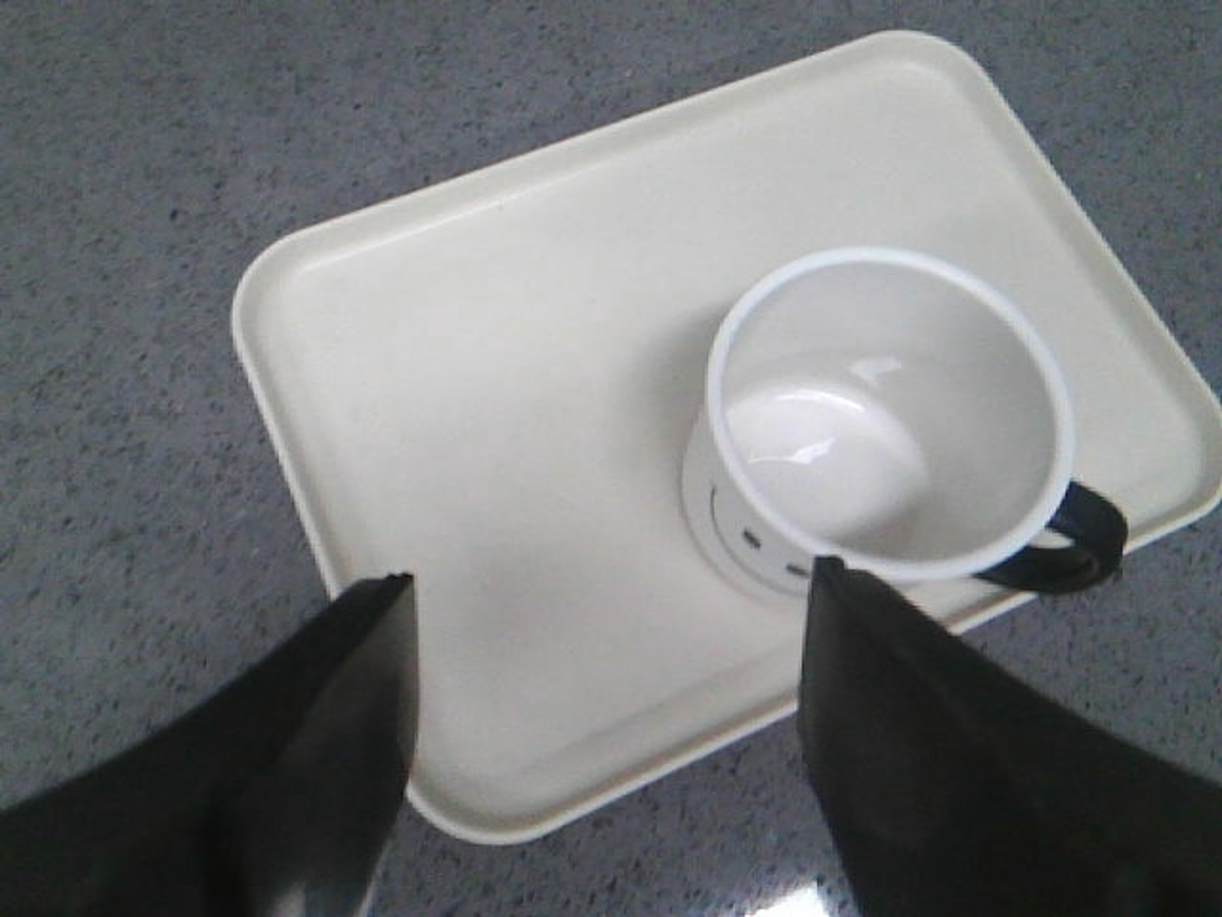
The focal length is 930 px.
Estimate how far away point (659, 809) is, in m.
0.29
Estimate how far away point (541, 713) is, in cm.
29.3
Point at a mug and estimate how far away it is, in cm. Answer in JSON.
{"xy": [884, 428], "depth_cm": 32.6}
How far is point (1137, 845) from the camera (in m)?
0.06
